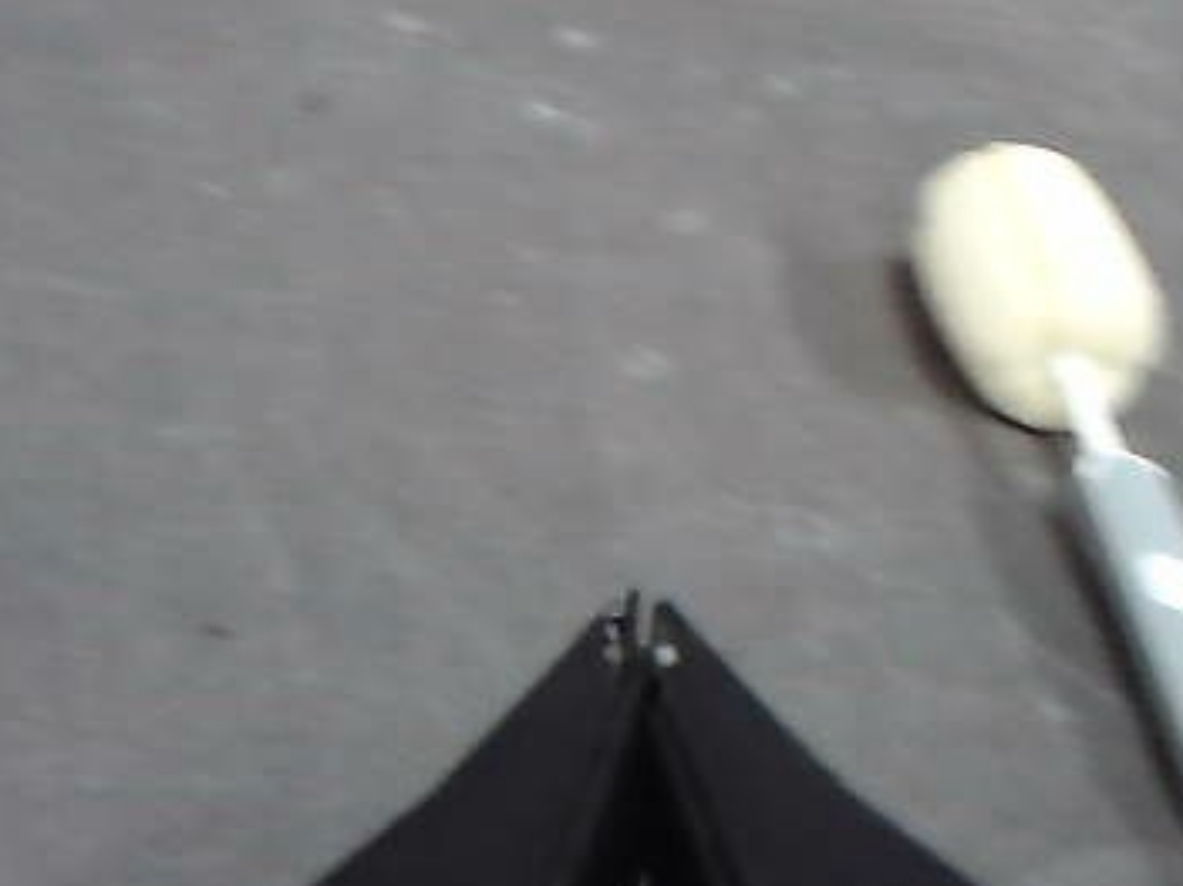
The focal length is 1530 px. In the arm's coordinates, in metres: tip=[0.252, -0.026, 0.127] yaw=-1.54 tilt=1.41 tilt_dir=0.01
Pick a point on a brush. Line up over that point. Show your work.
Brush: pixel (1120, 483)
Spot straight below the gripper: below the picture
Gap right in the picture ≈ 0.123 m
Gap up in the picture ≈ 0.179 m
Picture right, in the arm's axes = (cos(yaw), sin(yaw)) = (cos(-1.54), sin(-1.54)) = (0.031, -1.000)
Picture up, in the arm's axes = (-sin(yaw), cos(yaw)) = (1.000, 0.031)
Move = gap right × picture right + gap up × picture up = 0.123 × (0.031, -1.000) + 0.179 × (1.000, 0.031) = (0.183, -0.117) m
Goal = tip + move = (0.252, -0.026) + (0.183, -0.117) = (0.435, -0.143) m
Distance to move = √(0.183² + (-0.117)²) = 0.217 m
Lined up before the move (within 0.02 m)? 0.217 ≥ 0.02, so no
